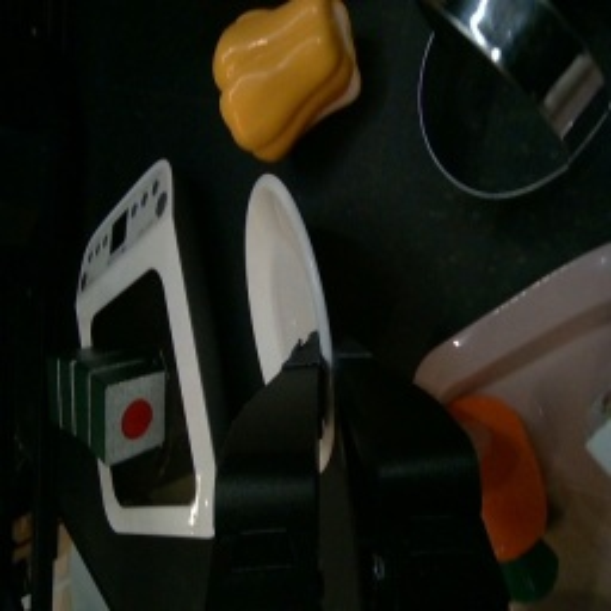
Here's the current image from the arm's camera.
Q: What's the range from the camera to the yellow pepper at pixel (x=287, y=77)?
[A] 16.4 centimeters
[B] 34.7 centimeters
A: A
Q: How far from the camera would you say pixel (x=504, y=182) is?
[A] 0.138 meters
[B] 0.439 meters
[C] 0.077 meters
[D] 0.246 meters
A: A
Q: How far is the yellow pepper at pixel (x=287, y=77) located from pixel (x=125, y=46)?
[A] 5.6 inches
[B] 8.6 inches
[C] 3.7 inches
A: B
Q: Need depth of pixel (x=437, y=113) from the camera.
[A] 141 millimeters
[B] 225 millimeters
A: A
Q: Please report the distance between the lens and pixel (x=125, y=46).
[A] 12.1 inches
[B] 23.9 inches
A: A
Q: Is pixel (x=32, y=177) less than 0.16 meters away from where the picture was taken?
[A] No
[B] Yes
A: A
